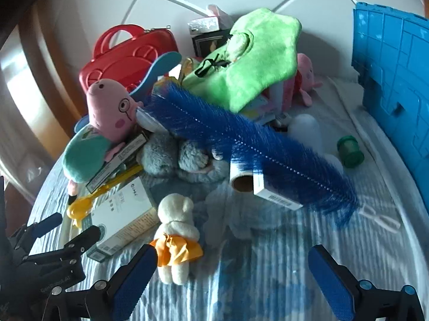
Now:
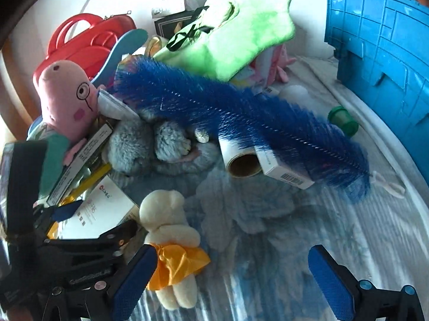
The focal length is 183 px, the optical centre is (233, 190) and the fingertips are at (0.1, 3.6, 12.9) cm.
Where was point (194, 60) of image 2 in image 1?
[214, 89]
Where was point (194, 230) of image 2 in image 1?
[196, 229]
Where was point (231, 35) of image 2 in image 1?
[242, 71]
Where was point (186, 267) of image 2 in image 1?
[184, 255]
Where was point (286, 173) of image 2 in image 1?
[272, 195]
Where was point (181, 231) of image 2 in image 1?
[186, 228]
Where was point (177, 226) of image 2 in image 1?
[184, 224]
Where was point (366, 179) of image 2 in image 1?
[353, 210]
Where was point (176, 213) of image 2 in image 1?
[185, 214]
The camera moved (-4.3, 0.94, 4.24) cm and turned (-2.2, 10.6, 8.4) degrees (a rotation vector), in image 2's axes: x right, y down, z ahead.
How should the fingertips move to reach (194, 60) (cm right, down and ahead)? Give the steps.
In image 1: (214, 89)
Lens distortion: too large to triangulate
Depth: about 17.8 cm
Right of the camera: about -4.8 cm
Down from the camera: about -16.0 cm
From the fingertips = (right, down, depth) - fingertips = (-4.8, -16.0, 17.8) - (0.1, 3.6, 12.9) = (-4.9, -19.6, 4.9) cm
Between the fingers? no
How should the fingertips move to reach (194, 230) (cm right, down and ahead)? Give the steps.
In image 1: (196, 229)
Lens distortion: small
With the camera's turn undone = (196, 229) rotated by (2.2, -10.6, -8.4) degrees = (166, 231)
Disparity in x = 166 - 194 = -28 px
Pixels from centre = 166 - 233 = -67 px
Depth = (focal length * move right - pixels from centre * move ahead) / disparity = (183 * (-4.3) - (-67) * 4.24) / (-28) = (-786.9 - (-284.08)) / (-28) = -502.82 / (-28) = 18.0 cm
Right of the camera = (x - centre x) * depth / focal length = (194 - 233) * 18.0 / 183 = -3.8 cm
Down from the camera = (y - centre y) * depth / focal length = (230 - 190) * 18.0 / 183 = 3.9 cm
From the fingertips = (right, down, depth) - fingertips = (-3.8, 3.9, 18.0) - (0.1, 3.6, 12.9) = (-3.9, 0.3, 5.1) cm
Between the fingers? no
